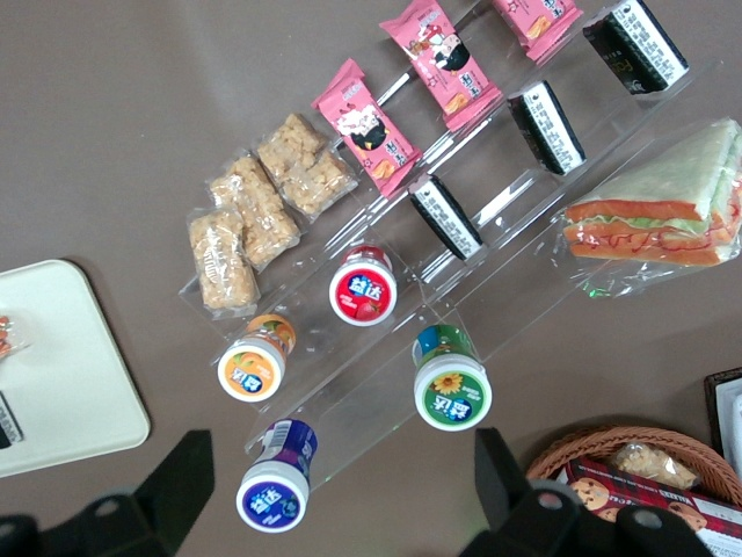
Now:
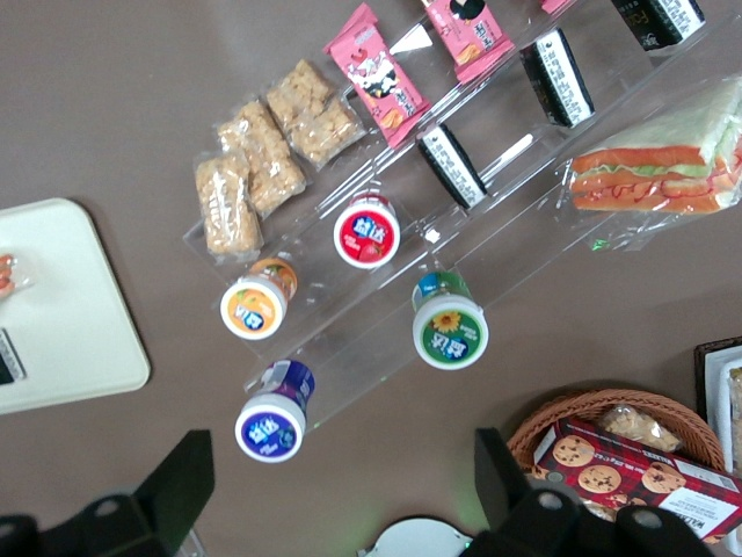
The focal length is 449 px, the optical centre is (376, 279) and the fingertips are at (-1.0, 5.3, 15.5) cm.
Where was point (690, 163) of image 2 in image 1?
[686, 218]
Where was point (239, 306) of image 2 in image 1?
[236, 370]
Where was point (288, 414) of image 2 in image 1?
[290, 483]
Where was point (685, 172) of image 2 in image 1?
[682, 226]
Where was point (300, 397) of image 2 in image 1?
[302, 460]
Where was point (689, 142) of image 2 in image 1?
[683, 197]
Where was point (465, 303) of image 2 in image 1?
[466, 363]
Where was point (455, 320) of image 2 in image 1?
[457, 382]
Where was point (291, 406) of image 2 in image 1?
[293, 473]
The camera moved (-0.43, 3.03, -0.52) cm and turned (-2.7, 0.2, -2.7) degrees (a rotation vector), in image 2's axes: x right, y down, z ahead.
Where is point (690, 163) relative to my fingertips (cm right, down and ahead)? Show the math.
Same point in image 1: (686, 218)
Lens distortion: small
With the camera's turn undone = (686, 218) rotated by (2.7, -0.2, 2.7) degrees = (689, 211)
Parallax in y = 211 − 163 = 48 px
Pixels from centre = 211 − 279 = -68 px
Depth = (focal length × move down − pixels from centre × move ahead) / parallax = (449 × 3.03 − (-68) × (-0.52)) / 48 = (1360.47 − 35.36) / 48 = 1325.11 / 48 = 27.6 cm
Right of the camera ≈ 19.6 cm
Down from the camera ≈ -7.2 cm
From the fingertips = (right, down, depth) − fingertips = (19.6, -7.2, 27.6) − (-1.0, 5.3, 15.5) = (20.6, -12.5, 12.1) cm
Between the fingers? no
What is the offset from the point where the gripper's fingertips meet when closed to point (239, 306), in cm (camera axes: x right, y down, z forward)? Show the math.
Same point in image 1: (236, 370)
Lens distortion: small
With the camera's turn undone = (236, 370) rotated by (2.7, -0.2, 2.7) degrees = (232, 342)
Parallax in y = 342 − 306 = 36 px
Pixels from centre = 342 − 279 = 63 px
Depth = (focal length × move down − pixels from centre × move ahead) / parallax = (449 × 3.03 − 63 × (-0.52)) / 36 = (1360.47 − (-32.76)) / 36 = 1393.23 / 36 = 38.7 cm
Right of the camera = (x − centre x) × depth / focal length = (239 − 376) × 38.7 / 449 = -11.8 cm
Down from the camera = (y − centre y) × depth / focal length = (306 − 279) × 38.7 / 449 = 2.3 cm
From the fingertips = (right, down, depth) − fingertips = (-11.8, 2.3, 38.7) − (-1.0, 5.3, 15.5) = (-10.8, -3.0, 23.2) cm
Between the fingers? no
